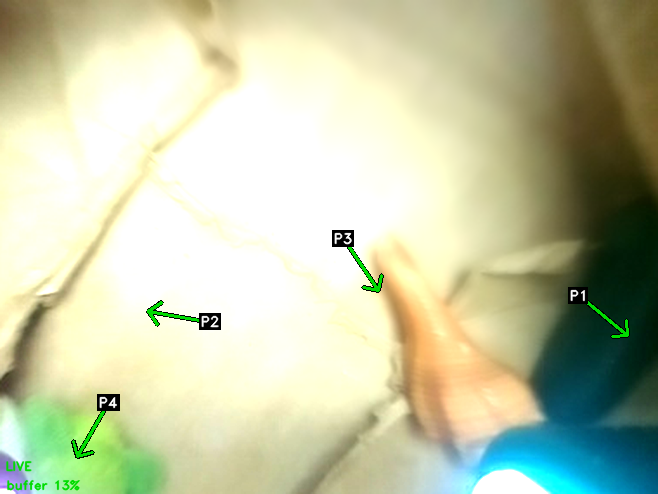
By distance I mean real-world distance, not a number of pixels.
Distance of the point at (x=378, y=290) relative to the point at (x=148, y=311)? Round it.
3in
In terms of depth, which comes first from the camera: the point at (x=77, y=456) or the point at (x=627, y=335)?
The point at (x=77, y=456)
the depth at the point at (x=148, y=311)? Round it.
7in
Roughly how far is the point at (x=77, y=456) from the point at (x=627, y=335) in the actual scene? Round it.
6in
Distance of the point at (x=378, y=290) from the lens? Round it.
7in
